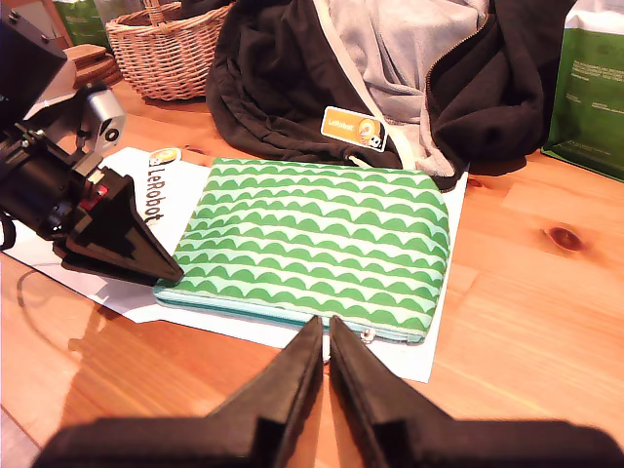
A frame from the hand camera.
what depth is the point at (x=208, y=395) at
About 28.3cm.
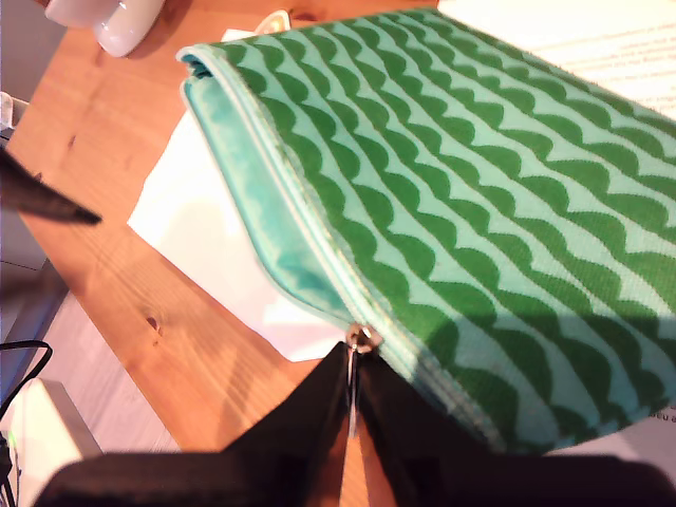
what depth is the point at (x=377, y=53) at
About 20.7cm.
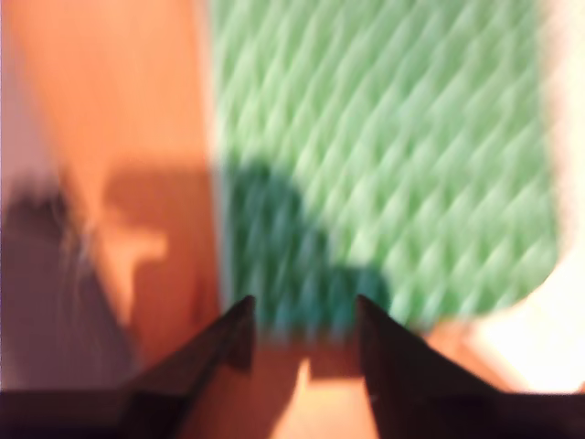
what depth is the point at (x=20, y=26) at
About 20.1cm.
